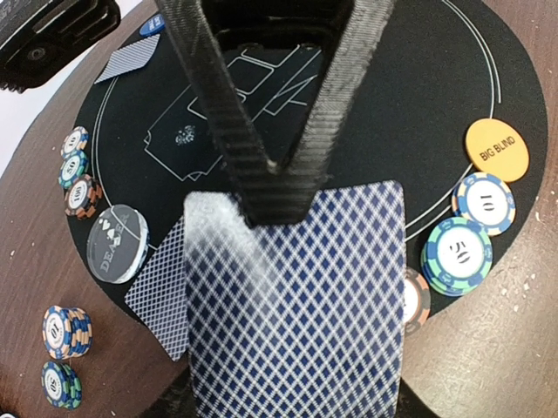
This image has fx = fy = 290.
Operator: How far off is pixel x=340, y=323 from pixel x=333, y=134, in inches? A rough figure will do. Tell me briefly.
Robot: About 2 in apart.
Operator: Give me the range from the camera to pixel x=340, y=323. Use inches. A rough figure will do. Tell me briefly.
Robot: I'd estimate 3 in.
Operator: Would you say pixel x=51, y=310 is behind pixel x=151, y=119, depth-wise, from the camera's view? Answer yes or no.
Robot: No.
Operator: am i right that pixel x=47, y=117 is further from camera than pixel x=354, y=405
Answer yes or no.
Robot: Yes.
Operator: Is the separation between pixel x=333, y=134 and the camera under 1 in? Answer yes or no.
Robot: No.
